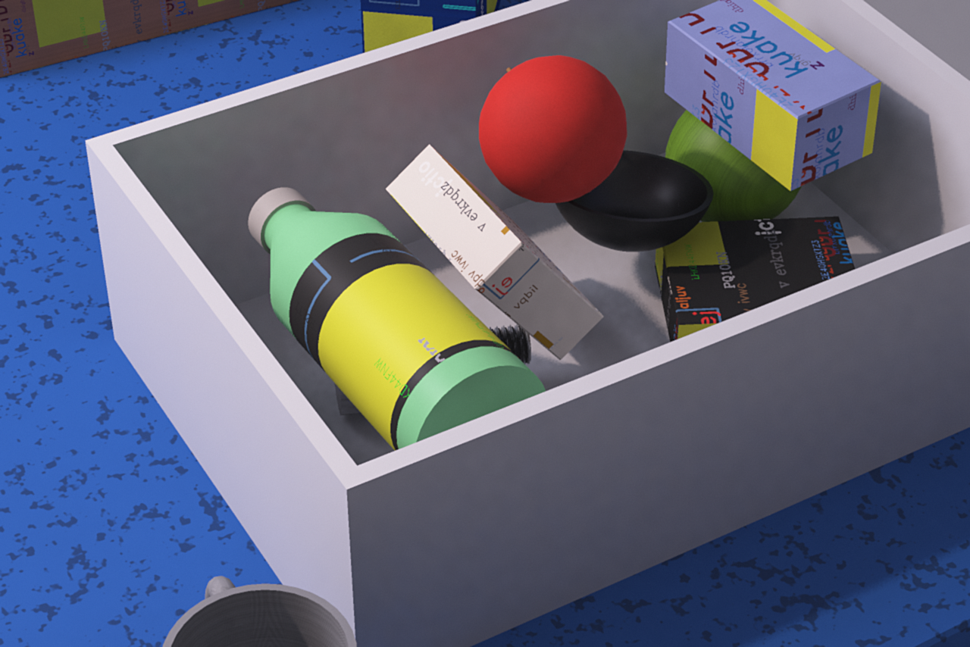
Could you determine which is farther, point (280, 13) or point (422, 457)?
point (280, 13)

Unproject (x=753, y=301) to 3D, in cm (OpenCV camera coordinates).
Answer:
(12.9, -1.0, 104.6)

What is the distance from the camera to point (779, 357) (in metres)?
0.92

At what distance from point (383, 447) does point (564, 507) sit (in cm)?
13.7

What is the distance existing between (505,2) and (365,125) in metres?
0.27

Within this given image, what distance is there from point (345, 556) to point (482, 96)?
1.049 ft

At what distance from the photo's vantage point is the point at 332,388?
1.04m

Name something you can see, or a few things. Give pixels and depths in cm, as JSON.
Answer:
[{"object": "bowl", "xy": [641, 198], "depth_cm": 110.1}]

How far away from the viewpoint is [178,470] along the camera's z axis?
100.5 centimetres

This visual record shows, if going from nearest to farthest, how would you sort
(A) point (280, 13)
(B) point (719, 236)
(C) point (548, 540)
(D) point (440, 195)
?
(C) point (548, 540)
(D) point (440, 195)
(B) point (719, 236)
(A) point (280, 13)

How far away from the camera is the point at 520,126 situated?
3.289ft

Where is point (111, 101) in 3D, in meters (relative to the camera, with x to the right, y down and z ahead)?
(-0.211, -0.125, 1.230)

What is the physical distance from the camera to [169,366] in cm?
99.8

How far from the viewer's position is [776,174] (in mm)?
1046

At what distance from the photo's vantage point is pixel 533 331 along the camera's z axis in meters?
0.99

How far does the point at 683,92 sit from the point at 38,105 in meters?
0.38

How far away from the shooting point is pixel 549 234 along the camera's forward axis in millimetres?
1133

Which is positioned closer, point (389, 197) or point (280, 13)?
point (389, 197)
